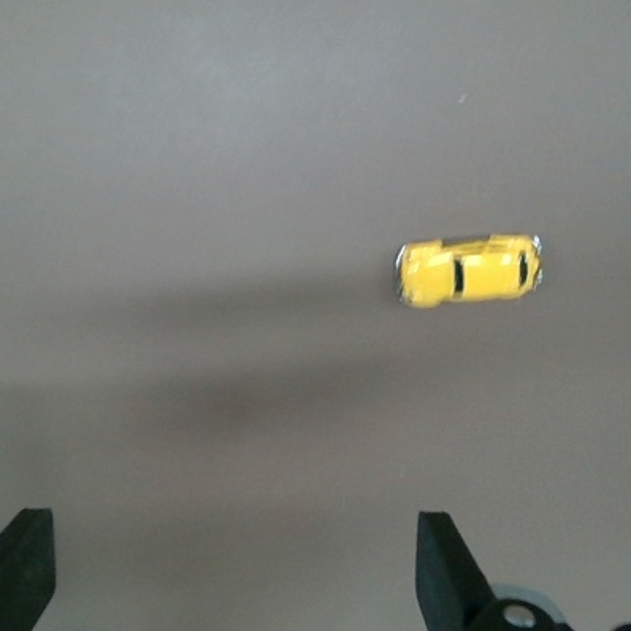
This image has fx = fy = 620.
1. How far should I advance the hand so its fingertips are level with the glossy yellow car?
0.294 m.
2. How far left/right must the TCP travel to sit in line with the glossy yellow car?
Right: 0.166 m.
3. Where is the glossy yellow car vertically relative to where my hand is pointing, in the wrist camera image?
Up: 0.054 m.
